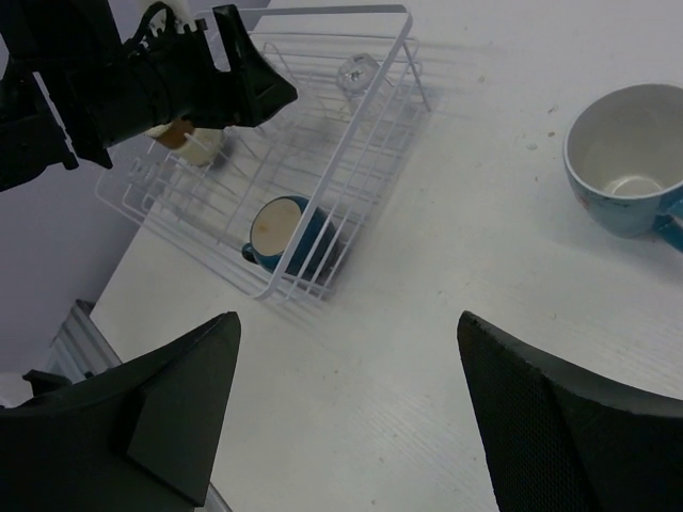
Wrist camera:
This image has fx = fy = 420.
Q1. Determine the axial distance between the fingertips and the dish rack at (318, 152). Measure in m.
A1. 0.370

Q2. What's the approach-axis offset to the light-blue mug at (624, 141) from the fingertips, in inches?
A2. 7.0

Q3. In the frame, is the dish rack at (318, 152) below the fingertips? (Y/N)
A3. N

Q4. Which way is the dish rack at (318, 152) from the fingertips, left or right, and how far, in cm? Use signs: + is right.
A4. -4.0

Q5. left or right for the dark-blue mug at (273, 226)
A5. left

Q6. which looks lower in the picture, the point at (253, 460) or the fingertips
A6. the point at (253, 460)

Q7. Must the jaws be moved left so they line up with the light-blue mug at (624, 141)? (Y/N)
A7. N

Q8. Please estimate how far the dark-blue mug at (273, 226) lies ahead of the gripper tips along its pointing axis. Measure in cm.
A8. 20.9

